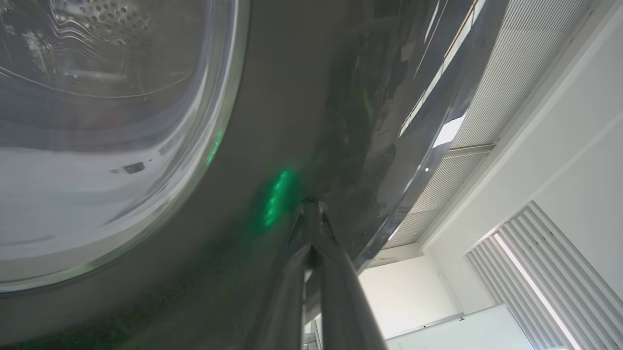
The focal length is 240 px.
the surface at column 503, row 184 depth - 1.99 m
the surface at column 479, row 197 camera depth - 2.20 m
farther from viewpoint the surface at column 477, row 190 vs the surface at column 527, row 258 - the surface at column 477, row 190
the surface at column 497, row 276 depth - 2.04 m
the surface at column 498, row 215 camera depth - 2.03 m
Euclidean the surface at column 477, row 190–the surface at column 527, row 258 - 0.68 m
